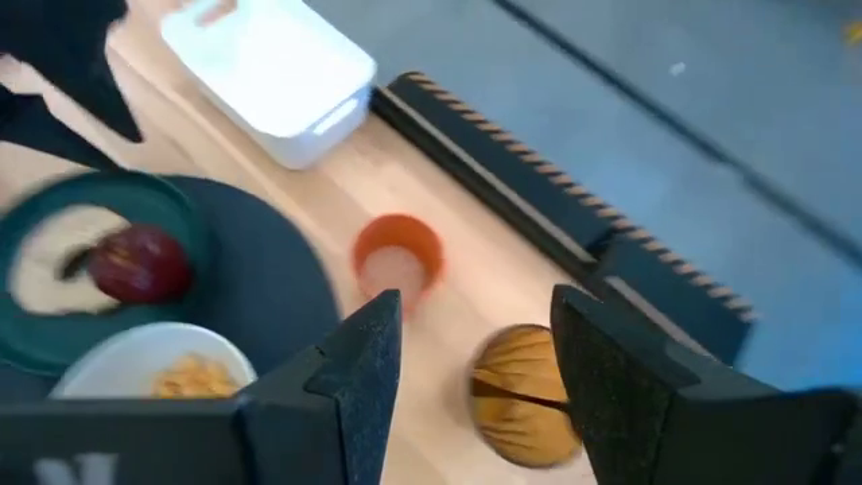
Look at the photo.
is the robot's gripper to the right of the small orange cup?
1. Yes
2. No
1
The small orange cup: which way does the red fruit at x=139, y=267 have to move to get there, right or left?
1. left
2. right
2
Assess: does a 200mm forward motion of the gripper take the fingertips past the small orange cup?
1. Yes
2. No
2
